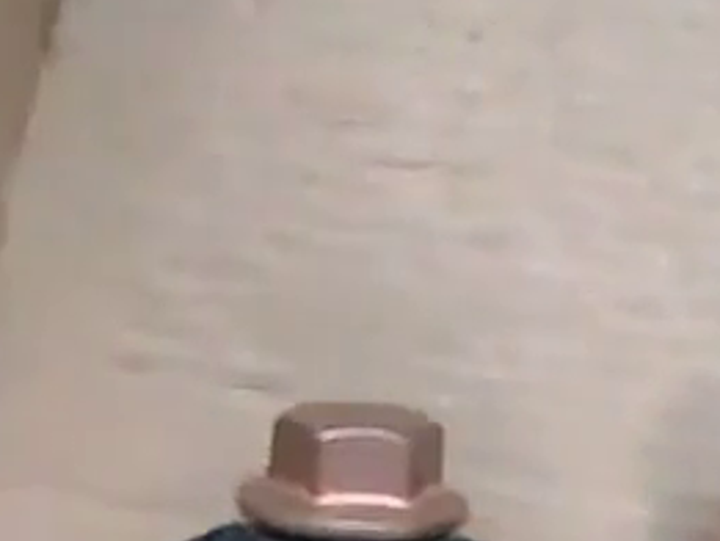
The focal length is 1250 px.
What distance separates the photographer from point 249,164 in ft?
0.514

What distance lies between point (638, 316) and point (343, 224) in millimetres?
37

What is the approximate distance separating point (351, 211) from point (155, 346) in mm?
29

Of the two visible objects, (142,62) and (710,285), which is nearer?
(710,285)

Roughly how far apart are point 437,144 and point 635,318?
0.032 meters

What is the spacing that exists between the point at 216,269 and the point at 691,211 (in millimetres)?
57

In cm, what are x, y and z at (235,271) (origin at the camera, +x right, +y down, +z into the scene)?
(-1.5, 0.0, 15.5)

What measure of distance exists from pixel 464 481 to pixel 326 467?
36 mm

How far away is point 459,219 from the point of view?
14.9 centimetres

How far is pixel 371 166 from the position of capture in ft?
0.501

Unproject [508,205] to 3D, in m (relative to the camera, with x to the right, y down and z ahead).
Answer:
(0.018, -0.008, 0.148)

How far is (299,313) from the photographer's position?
0.498 feet

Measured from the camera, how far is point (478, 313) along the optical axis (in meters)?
0.146

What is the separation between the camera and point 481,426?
14.4 centimetres

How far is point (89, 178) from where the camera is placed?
0.532ft

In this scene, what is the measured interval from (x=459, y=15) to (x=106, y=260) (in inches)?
2.09

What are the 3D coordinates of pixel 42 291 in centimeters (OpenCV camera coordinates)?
(-3.9, 0.3, 16.1)

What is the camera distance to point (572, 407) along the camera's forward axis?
142 mm

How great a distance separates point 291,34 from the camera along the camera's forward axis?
158 mm

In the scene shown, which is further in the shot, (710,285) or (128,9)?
(128,9)
